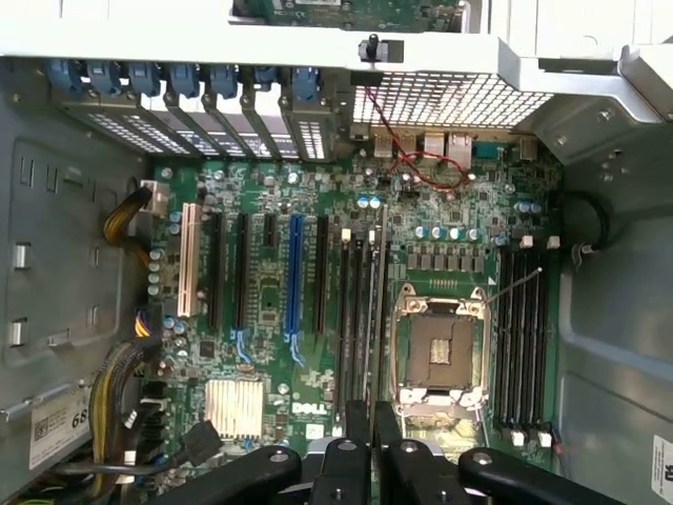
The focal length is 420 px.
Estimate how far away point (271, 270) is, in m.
0.33
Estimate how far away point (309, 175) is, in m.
0.33
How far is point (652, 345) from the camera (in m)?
0.22
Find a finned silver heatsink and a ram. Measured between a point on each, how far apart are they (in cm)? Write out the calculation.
Finned silver heatsink: at (233, 409), depth ≈ 31.7 cm
Ram: at (375, 306), depth ≈ 32.3 cm
Offset in the image plane ≈ 13.5 cm
Depth offset = 32.3 - 31.7 = 0.6 cm
Total distance = √(offset in the image plane² + depth offset²) = √(13.5² + 0.6²) = 13.5 cm
